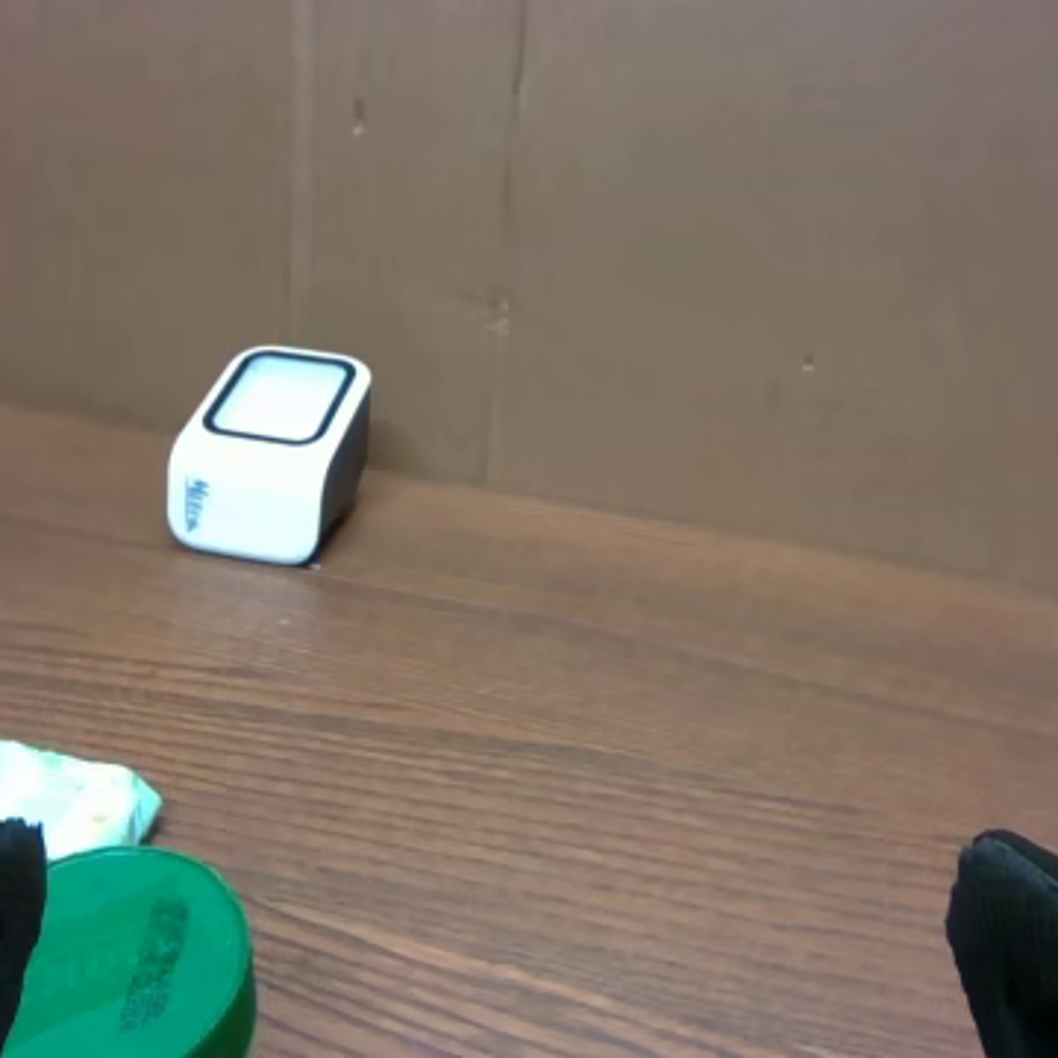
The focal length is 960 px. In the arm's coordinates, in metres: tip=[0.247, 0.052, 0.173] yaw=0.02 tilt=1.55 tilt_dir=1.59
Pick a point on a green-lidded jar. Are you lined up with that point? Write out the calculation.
Green-lidded jar: at (139, 974)
Spot straight below the gripper: below the picture
Offset right in the picture ≈ -0.066 m
Offset up in the picture ≈ 0.065 m
Picture right, in the arm's axes = (cos(yaw), sin(yaw)) = (cos(0.02), sin(0.02)) = (1.000, 0.020)
Picture up, in the arm's axes = (-sin(yaw), cos(yaw)) = (-0.020, 1.000)
Move = offset right · picture right + offset up · picture up = -0.066 · (1.000, 0.020) + 0.065 · (-0.020, 1.000) = (-0.067, 0.064) m
New position = tip + move = (0.247, 0.052) + (-0.067, 0.064) = (0.180, 0.116) m
Distance to move = √((-0.067)² + 0.064²) = 0.093 m
Lined up (within 0.02 m)? 0.093 ≥ 0.02, so no
